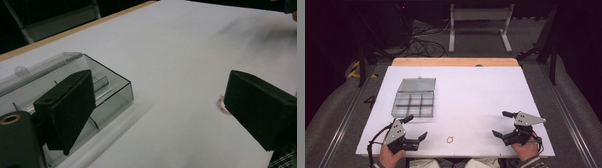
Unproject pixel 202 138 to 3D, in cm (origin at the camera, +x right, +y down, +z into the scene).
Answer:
(6.4, 6.4, 18.0)

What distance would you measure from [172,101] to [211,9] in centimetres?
47.1

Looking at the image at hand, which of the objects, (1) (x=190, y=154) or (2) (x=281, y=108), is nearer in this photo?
(2) (x=281, y=108)

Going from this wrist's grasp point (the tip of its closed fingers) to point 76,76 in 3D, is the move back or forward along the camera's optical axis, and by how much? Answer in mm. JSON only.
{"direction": "back", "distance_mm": 21}

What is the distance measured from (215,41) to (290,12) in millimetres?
138

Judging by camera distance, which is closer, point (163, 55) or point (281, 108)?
point (281, 108)

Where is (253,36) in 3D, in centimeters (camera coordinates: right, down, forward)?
(25.0, -11.3, 36.0)

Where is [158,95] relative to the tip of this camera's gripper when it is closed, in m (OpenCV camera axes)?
(0.011, 0.022, 0.133)

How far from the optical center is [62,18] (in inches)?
65.08

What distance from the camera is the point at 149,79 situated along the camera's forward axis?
27.1 cm

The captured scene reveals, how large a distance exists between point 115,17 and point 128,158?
1.773ft

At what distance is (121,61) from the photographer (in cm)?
32.3

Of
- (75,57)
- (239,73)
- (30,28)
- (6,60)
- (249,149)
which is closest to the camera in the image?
(239,73)

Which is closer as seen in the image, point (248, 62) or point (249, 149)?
point (249, 149)

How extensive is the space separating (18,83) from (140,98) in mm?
173

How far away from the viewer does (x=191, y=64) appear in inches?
11.67

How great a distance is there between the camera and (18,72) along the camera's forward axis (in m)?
0.31

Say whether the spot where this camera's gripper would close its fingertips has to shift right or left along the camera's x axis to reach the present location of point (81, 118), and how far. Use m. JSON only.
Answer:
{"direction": "left", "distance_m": 0.040}

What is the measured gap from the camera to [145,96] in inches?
9.45

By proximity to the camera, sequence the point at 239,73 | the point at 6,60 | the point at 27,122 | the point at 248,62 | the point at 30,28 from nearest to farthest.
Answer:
the point at 27,122
the point at 239,73
the point at 248,62
the point at 6,60
the point at 30,28

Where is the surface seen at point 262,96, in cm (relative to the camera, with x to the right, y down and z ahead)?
(5.3, 0.6, 7.0)

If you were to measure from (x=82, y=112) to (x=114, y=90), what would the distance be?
164 millimetres

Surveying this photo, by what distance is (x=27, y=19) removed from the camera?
59.85 inches

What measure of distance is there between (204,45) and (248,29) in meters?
0.15

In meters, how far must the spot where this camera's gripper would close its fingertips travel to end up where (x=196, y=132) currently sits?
0.12

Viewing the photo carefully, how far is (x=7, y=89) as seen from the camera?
20.6cm

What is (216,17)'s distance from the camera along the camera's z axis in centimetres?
47.9
